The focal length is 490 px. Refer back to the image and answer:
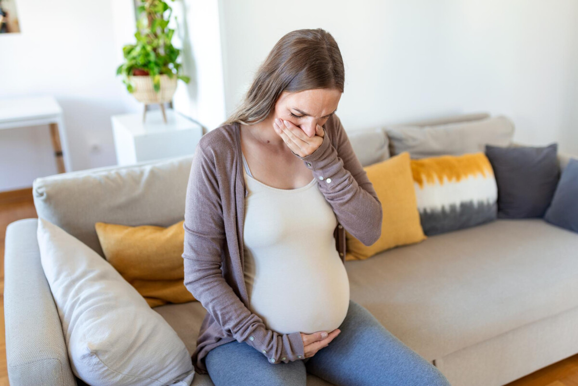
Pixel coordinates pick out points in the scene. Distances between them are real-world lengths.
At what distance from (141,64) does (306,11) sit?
2.49 feet

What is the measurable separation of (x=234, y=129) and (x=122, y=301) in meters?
0.48

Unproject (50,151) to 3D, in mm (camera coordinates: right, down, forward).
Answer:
(-1806, -312, 3732)

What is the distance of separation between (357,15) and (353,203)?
4.20 ft

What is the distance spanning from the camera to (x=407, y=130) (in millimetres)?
2158

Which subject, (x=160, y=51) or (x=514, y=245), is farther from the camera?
(x=160, y=51)

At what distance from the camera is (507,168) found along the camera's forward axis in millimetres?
2150

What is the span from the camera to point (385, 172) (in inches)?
73.6

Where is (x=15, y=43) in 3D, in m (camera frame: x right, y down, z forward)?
(-1.91, -1.04, 3.44)

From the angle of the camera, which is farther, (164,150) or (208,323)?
(164,150)

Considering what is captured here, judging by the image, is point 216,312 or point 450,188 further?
point 450,188

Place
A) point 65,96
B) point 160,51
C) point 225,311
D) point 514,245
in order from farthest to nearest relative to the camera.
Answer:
1. point 65,96
2. point 160,51
3. point 514,245
4. point 225,311

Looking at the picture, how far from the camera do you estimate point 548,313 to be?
1647 mm

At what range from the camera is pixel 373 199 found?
123 centimetres

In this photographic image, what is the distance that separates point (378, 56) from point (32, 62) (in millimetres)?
2584

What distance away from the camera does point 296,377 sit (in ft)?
3.62

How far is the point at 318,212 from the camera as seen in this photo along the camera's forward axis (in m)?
1.16

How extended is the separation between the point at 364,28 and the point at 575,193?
113 cm

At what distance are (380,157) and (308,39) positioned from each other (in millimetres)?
1054

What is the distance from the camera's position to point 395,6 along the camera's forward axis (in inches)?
88.0

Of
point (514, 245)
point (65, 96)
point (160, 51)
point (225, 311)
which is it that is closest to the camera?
point (225, 311)

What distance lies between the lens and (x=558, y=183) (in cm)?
210

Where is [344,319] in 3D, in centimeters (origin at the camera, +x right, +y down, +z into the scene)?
(14, 33, 127)
